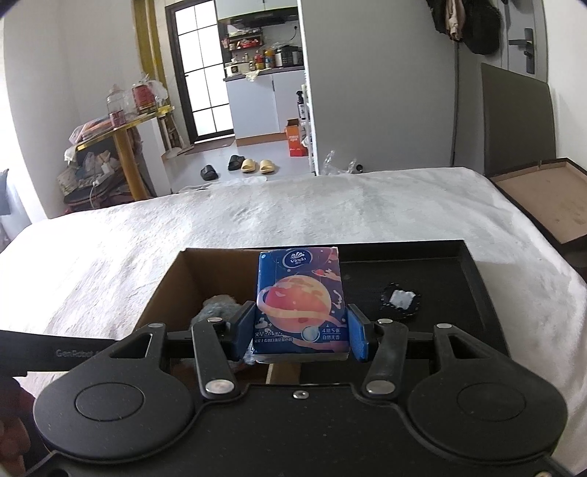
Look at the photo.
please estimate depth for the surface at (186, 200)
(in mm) 672 mm
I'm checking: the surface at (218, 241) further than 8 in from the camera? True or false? true
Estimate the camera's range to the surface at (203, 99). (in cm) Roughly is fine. 265 cm
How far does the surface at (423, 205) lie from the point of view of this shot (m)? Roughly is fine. 0.52 m
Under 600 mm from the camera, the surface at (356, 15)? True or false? false
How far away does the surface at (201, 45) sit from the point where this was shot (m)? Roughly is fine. 2.27 m
